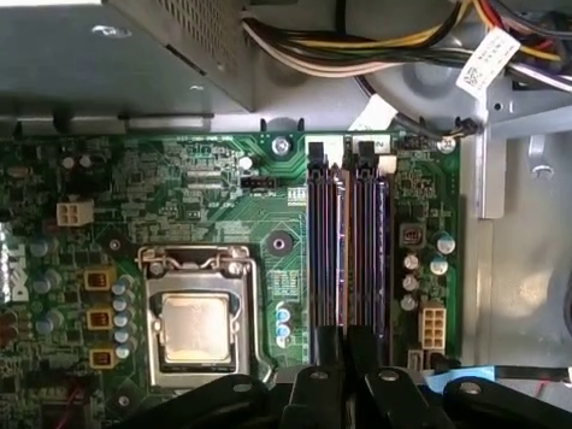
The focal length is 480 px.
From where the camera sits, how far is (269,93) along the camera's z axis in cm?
21.7

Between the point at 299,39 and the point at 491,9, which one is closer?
the point at 491,9

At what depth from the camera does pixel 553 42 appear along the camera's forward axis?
183mm

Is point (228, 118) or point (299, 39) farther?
point (228, 118)

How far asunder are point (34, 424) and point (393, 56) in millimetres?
240

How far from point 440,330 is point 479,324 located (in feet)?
0.12

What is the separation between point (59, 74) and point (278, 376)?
0.10 m

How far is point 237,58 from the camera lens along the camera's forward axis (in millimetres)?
178

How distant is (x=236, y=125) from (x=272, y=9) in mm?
54

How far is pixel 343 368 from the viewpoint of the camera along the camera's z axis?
0.13m

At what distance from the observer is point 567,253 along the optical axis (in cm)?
22.3

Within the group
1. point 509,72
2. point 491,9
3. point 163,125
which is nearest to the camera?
point 491,9

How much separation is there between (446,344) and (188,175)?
0.454 feet

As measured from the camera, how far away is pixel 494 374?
8.02 inches

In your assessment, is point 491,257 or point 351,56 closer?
point 351,56

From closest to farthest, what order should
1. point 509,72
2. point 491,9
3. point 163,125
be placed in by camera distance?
point 491,9 < point 509,72 < point 163,125

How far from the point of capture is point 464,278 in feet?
0.73

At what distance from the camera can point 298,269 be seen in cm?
21.5

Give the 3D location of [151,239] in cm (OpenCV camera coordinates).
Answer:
(-6.1, 1.1, 21.8)

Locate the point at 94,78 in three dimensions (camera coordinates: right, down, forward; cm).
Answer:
(-5.1, -3.6, 12.9)

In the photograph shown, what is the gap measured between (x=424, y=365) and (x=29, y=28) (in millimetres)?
190

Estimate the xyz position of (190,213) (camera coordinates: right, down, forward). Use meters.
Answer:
(-0.042, 0.000, 0.216)

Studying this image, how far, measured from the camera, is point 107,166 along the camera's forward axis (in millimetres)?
217
